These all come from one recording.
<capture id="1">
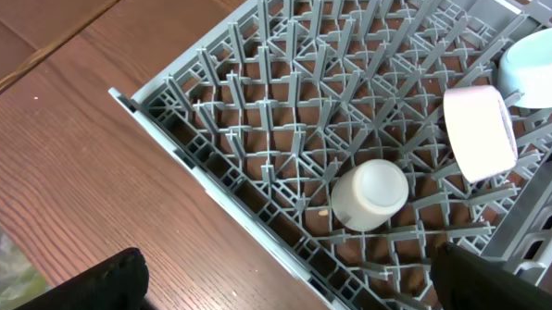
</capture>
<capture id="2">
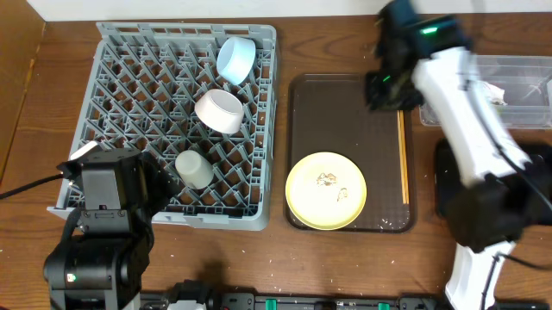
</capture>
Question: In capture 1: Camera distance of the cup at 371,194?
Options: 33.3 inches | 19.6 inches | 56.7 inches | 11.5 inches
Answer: 11.5 inches

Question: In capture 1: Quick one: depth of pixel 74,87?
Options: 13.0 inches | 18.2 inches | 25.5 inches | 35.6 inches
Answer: 18.2 inches

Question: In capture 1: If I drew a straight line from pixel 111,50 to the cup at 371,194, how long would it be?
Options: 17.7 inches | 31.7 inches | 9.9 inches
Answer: 17.7 inches

